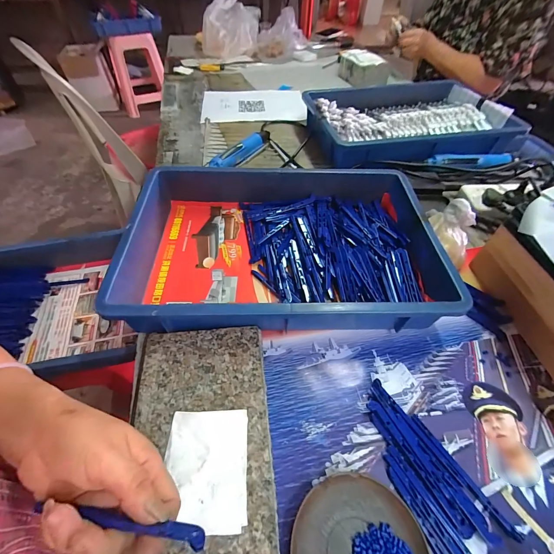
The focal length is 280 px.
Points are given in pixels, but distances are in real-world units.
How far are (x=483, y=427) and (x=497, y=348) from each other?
0.114 metres

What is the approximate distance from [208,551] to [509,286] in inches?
19.51

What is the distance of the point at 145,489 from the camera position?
20.1 centimetres

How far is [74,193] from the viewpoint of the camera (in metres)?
1.664

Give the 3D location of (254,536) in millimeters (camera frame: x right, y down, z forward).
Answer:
(-19, 218, 239)

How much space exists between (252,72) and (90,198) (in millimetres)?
1162

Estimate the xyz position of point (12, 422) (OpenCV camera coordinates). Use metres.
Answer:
(-0.201, 0.111, 0.217)

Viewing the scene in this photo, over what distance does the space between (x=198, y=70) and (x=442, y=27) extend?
86.3 centimetres

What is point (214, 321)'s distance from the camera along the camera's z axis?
338 mm

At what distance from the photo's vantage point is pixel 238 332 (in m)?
0.354

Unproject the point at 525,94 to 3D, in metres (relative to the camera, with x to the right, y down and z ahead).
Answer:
(1.003, -0.735, 1.147)

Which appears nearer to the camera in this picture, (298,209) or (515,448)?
(515,448)

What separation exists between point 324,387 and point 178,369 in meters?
0.172

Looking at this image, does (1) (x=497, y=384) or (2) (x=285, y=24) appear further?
(2) (x=285, y=24)

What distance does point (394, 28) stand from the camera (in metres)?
0.943

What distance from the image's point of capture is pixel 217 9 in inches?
43.70

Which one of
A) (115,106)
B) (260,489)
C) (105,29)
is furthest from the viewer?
(115,106)

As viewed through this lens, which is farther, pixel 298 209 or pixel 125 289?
pixel 298 209

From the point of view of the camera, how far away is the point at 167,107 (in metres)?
0.794

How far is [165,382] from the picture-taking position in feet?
1.028

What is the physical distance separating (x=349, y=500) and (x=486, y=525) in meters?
0.128

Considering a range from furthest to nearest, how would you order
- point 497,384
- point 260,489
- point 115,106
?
point 115,106, point 497,384, point 260,489

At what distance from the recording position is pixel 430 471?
284 millimetres
